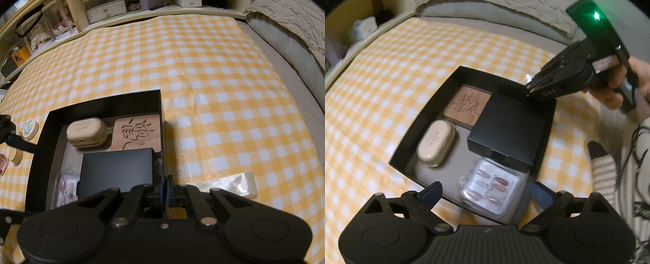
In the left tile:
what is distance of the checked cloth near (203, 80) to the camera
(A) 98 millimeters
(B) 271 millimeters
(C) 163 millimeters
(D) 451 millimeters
(B)

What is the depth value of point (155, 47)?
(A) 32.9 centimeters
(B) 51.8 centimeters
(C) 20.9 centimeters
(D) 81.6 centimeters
(A)

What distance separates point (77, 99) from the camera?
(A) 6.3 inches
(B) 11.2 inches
(B)

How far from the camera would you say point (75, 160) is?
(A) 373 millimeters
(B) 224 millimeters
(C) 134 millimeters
(B)

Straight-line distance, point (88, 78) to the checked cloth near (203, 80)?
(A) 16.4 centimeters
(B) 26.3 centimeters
(B)

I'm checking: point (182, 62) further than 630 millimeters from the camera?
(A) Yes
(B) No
(B)

